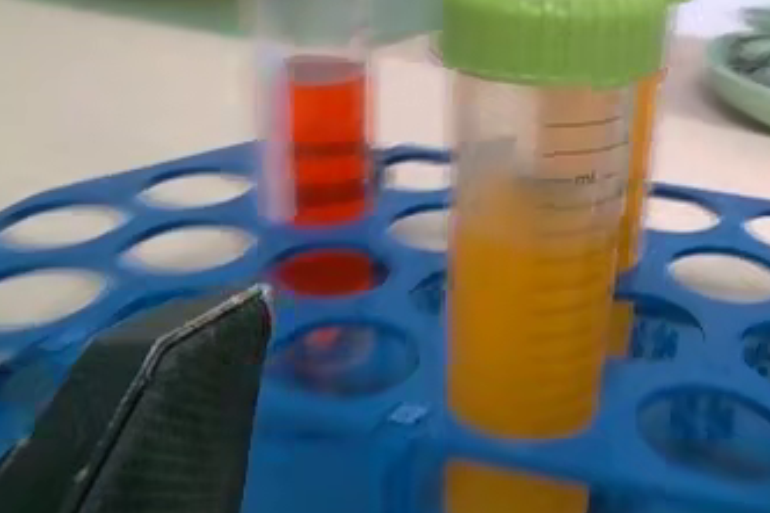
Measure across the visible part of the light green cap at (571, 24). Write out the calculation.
Real size ≈ 3.3 cm
Opposite edges: (444, 20), (664, 28)
Apparent size = √((664 − 444)² + (28 − 20)²) = 220 px
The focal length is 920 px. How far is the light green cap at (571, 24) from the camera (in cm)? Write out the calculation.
Distance from the camera = focal length × real size ÷ apparent size = 920 × 3.3 ÷ 220 = 13.8 cm
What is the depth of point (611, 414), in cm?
17.4
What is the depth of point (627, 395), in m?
0.18
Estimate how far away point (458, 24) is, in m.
0.14
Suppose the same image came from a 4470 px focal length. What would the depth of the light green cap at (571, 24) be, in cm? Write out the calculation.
Distance from the camera = focal length × real size ÷ apparent size = 4470 × 3.3 ÷ 220 = 67.0 cm
